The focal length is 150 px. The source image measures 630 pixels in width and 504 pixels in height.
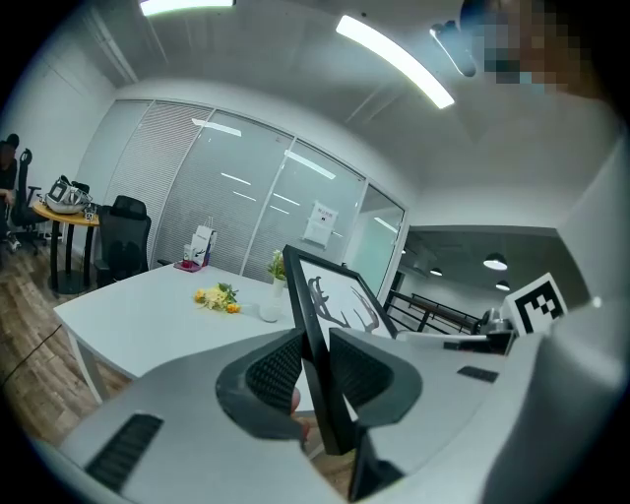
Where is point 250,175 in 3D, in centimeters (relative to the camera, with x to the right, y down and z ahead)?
(-72.6, -86.8, 146.9)

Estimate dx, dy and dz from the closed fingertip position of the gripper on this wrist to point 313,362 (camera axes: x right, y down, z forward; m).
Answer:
(-0.009, 0.031, -0.011)

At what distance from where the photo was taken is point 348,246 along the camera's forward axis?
203.4 cm

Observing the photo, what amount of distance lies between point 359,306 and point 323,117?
8.113 ft

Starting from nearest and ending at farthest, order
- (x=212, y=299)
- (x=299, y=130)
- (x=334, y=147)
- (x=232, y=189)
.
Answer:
(x=212, y=299)
(x=232, y=189)
(x=299, y=130)
(x=334, y=147)

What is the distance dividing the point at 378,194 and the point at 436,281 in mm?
5011

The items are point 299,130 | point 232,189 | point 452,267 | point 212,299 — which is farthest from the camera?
point 452,267

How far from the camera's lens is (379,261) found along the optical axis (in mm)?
2230

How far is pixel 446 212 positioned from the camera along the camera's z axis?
5.514 feet

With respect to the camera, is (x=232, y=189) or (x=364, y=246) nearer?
(x=232, y=189)

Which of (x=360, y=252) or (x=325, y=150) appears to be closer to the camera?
(x=325, y=150)

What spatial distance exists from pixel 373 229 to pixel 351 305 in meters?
2.20

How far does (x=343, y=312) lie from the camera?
0.15 m

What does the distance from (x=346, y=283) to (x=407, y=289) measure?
654.6cm

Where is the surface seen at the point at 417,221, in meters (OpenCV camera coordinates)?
(1.682, -0.515, 2.127)

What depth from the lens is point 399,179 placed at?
211.4cm

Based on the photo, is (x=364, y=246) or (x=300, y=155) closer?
(x=300, y=155)

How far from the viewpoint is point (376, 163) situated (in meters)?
1.96

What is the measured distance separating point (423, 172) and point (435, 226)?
1299 mm

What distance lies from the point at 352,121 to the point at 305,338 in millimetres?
2723

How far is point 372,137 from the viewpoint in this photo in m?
1.90

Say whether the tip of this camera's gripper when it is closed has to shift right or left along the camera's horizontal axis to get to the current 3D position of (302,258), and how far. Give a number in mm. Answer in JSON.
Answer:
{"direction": "left", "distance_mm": 23}

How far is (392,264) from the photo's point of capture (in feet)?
7.10

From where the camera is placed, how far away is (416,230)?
2244mm

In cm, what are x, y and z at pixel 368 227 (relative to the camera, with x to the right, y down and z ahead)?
(79.4, -38.0, 212.6)

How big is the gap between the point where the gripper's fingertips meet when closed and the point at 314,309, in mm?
21

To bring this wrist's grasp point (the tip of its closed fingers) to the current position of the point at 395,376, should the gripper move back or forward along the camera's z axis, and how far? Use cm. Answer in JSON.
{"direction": "back", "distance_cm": 6.3}
